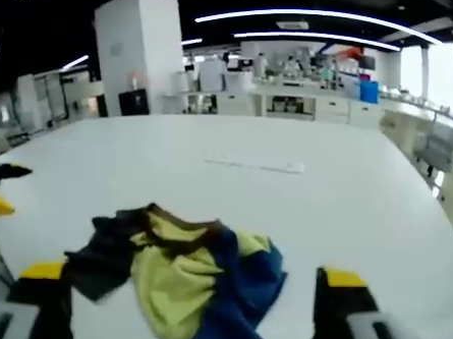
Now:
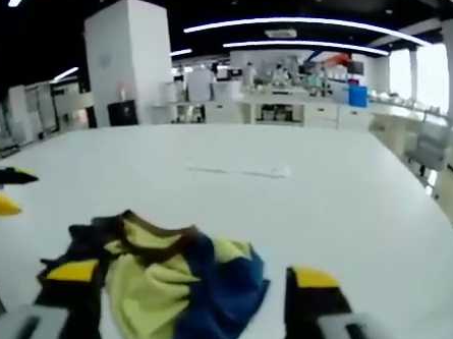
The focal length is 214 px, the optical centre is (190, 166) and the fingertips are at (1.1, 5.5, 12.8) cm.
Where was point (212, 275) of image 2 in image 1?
[236, 267]
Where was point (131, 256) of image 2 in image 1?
[157, 248]
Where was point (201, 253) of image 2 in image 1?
[224, 246]
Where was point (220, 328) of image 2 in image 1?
[244, 316]
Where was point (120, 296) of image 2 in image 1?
[147, 287]
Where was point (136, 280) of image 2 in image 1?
[163, 271]
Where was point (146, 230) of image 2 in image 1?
[171, 223]
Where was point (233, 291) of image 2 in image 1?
[255, 282]
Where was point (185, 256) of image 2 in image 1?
[210, 248]
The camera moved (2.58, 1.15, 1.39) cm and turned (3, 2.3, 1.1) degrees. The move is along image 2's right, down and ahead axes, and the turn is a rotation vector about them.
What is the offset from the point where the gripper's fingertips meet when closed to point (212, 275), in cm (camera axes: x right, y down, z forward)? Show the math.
Same point in image 1: (236, 267)
Lens distortion: too large to triangulate
Depth by eye ≈ 23.7 cm
Right of the camera ≈ 2.7 cm
Down from the camera ≈ 13.4 cm
Offset = (right, down, depth) - fingertips = (2.7, 13.4, 23.7) - (1.1, 5.5, 12.8) = (1.6, 7.9, 10.9) cm
Between the fingers? no
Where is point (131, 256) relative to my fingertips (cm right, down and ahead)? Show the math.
Same point in image 1: (157, 248)
Lens distortion: too large to triangulate
Depth by eye ≈ 28.0 cm
Right of the camera ≈ -8.4 cm
Down from the camera ≈ 12.9 cm
Offset = (right, down, depth) - fingertips = (-8.4, 12.9, 28.0) - (1.1, 5.5, 12.8) = (-9.5, 7.4, 15.2) cm
Between the fingers? no
